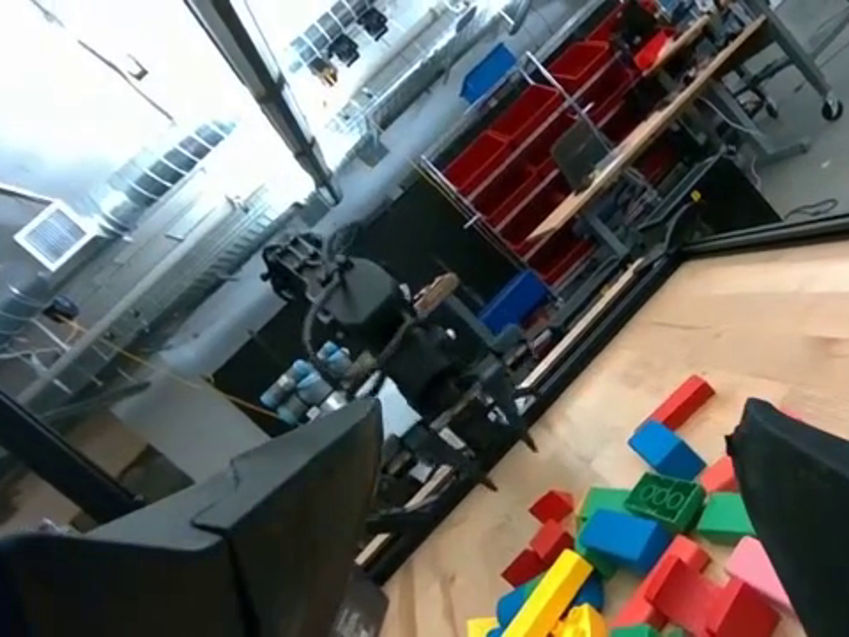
**Question:** To bring the small blue square block at pixel column 630, row 538 and the gripper together by moving only the small blue square block at pixel column 630, row 538, which way should it go in the camera view: left or right?
**Answer:** left

**Question:** Compared with the left side of the image, does the right side show less or more of the long red block at pixel column 692, row 395?
**Answer:** more

**Question:** If I flick the small blue square block at pixel column 630, row 538 sideways toward whichever left-or-right border of the image is farthest, does it go left or right?
**Answer:** left

